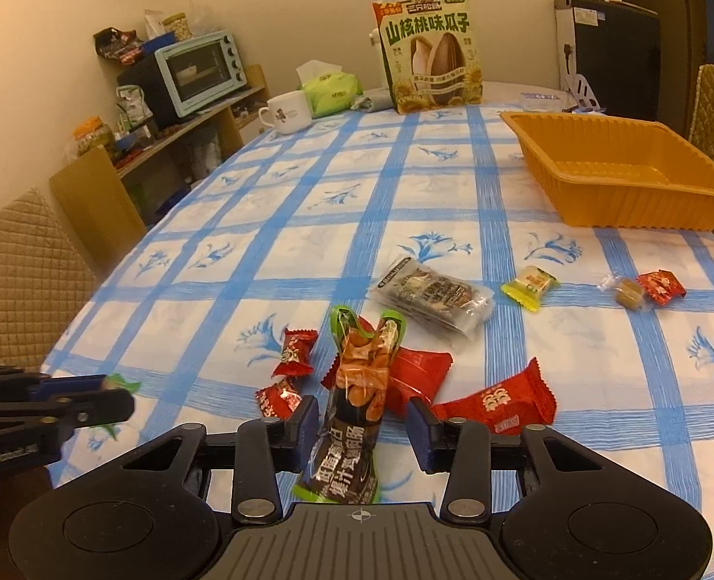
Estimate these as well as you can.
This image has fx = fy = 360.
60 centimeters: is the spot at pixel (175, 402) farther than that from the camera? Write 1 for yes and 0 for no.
0
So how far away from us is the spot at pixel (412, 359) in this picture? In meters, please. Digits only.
0.205
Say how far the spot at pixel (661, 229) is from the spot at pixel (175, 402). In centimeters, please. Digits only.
49.7
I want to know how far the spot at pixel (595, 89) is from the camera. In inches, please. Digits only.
30.8
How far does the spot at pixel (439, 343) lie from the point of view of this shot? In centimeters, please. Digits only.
24.0
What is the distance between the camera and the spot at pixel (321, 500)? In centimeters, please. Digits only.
16.1
